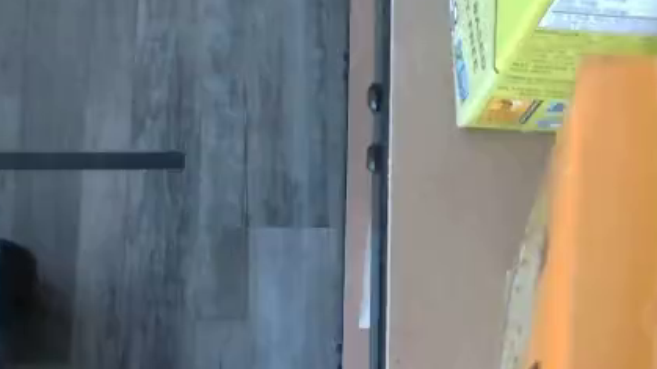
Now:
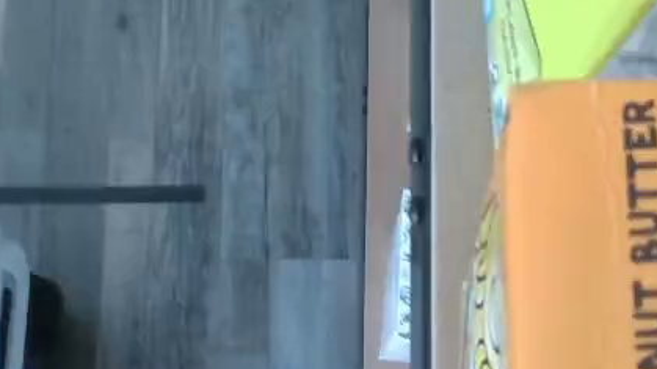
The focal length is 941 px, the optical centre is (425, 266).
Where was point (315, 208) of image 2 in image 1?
[296, 175]
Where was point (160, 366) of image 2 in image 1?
[138, 335]
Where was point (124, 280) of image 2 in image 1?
[101, 247]
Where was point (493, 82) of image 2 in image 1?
[453, 22]
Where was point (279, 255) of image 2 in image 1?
[259, 223]
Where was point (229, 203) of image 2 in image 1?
[208, 170]
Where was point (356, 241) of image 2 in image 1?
[337, 208]
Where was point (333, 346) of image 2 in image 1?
[313, 315]
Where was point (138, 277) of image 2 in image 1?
[115, 244]
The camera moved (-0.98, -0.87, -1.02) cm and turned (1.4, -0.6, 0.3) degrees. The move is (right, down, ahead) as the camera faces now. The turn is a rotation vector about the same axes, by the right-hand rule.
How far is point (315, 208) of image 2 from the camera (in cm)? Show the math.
Same point in image 1: (296, 175)
Lens distortion: small
Corrected for the turn = (296, 175) rotated by (-1.4, 0.6, -0.3) degrees = (306, 199)
Disparity in x = 306 - 315 = -9 px, too small to triangulate
Depth by eye: about 102.4 cm
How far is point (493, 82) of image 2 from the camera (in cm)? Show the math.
Same point in image 1: (453, 22)
Lens distortion: small
Corrected for the turn = (453, 22) rotated by (-1.4, 0.6, -0.3) degrees = (461, 46)
Disparity in y = 46 - 82 = -36 px
Pixels from centre = 46 - 266 = -220 px
Depth = (focal length * move down - pixels from centre * move ahead) / disparity = (941 * (-0.87) - (-220) * (-1.02)) / (-36) = (-818.67 - 224.4) / (-36) = -1043.07 / (-36) = 29.0 cm
